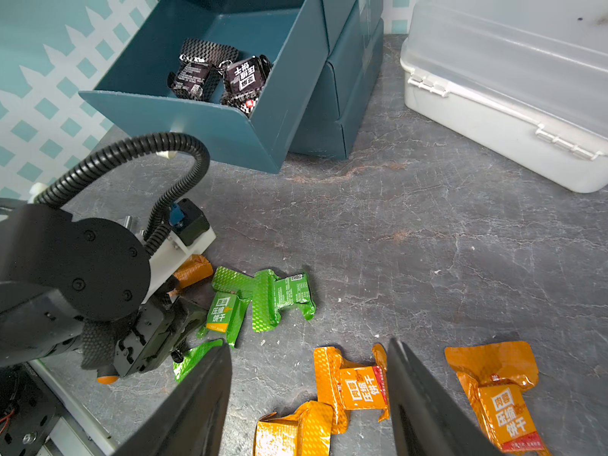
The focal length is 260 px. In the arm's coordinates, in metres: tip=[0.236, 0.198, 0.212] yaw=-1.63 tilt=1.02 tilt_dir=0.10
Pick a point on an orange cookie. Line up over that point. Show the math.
Orange cookie: pixel (356, 387)
Spot straight below the gripper: (352, 377)
Gap right in the picture ≈ 0.002 m
Gap up in the picture ≈ -0.008 m
Picture right, in the arm's axes = (cos(yaw), sin(yaw)) = (cos(-1.63), sin(-1.63)) = (-0.059, -0.998)
Picture up, in the arm's axes = (-sin(yaw), cos(yaw)) = (0.998, -0.059)
Move = gap right × picture right + gap up × picture up = 0.002 × (-0.059, -0.998) + (-0.008) × (0.998, -0.059) = (-0.008, -0.002) m
Target = tip + move = (0.236, 0.198) + (-0.008, -0.002) = (0.228, 0.196) m
Distance to move = √((-0.008)² + (-0.002)²) = 0.008 m
Lined up before moving (within 0.02 m)? 0.008 < 0.02, so yes
